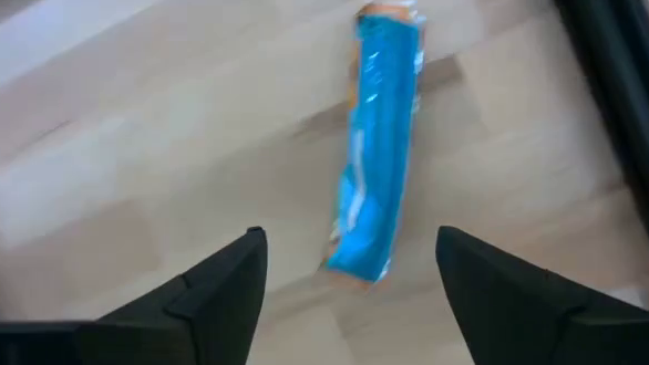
Q: Quick one: the spot at [2, 270] nearer the lens than the spot at [512, 125]?
A: No.
Q: Depth estimate for the spot at [205, 75], please. (in inches) Round it.
A: 7
Q: I'm wondering how far the spot at [195, 184] is from the spot at [512, 125]. (in inches) Round it.
A: 6
Q: In this image, is the spot at [195, 184] over 20 inches away from the camera?
A: No.
Q: The spot at [192, 113] — depth? (in inches) Round it.
A: 8
Q: i need the depth for the spot at [79, 111]
(in inches) Round it.
A: 8
Q: Estimate depth: the spot at [236, 200]. (in inches) Round it.
A: 8
